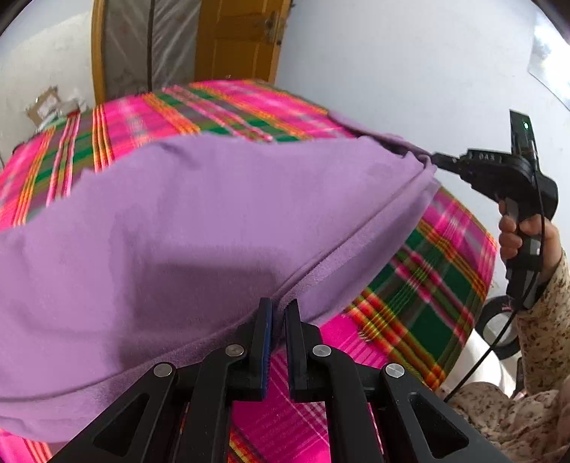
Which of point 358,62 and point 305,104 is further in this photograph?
point 358,62

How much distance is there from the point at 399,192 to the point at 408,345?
6.40 inches

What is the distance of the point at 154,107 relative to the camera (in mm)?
363

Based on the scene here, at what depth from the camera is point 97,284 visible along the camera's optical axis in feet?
0.327

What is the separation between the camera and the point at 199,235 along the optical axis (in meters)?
0.141

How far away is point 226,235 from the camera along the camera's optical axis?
147 mm

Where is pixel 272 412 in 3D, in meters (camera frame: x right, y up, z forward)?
(-0.006, -0.097, 0.098)

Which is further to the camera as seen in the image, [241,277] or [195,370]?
[241,277]

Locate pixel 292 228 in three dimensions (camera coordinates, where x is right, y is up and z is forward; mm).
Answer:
(5, 2, 168)

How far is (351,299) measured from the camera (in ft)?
0.491

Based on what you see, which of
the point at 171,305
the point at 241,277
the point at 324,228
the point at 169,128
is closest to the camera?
the point at 171,305

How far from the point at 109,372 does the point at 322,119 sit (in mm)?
476

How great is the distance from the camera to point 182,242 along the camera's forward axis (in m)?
0.133

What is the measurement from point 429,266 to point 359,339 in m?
0.114

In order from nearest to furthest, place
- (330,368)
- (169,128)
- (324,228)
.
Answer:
(330,368), (324,228), (169,128)

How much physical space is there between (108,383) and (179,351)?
0.161ft

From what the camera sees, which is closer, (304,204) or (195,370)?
(195,370)

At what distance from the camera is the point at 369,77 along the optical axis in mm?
832

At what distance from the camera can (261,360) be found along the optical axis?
0.073 meters

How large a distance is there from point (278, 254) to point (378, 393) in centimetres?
10.6

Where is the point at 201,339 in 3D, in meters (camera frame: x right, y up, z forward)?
(-0.045, -0.057, 0.108)

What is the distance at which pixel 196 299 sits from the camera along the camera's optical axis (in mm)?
121

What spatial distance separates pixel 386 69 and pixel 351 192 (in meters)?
0.937
